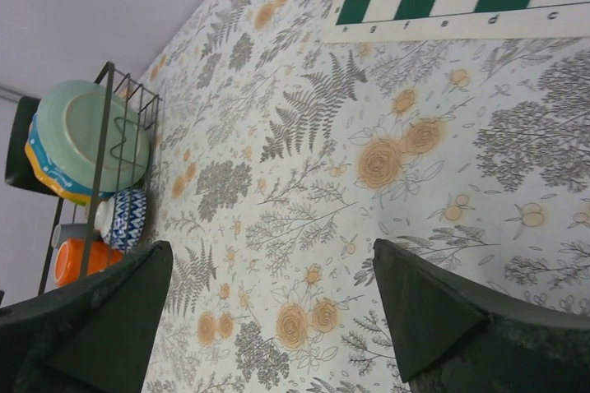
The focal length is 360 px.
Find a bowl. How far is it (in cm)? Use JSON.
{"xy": [121, 211], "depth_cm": 57.2}
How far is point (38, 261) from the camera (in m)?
0.812
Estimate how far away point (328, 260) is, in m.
0.323
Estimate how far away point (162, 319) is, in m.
0.524
